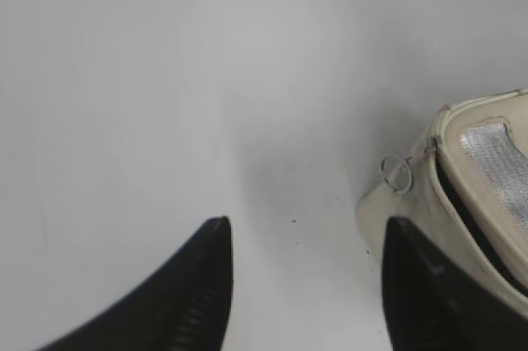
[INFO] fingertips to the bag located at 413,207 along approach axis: 7.2 in
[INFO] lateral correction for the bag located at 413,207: right
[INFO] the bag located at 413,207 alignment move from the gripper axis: 3.0 in to the right and 3.7 in down
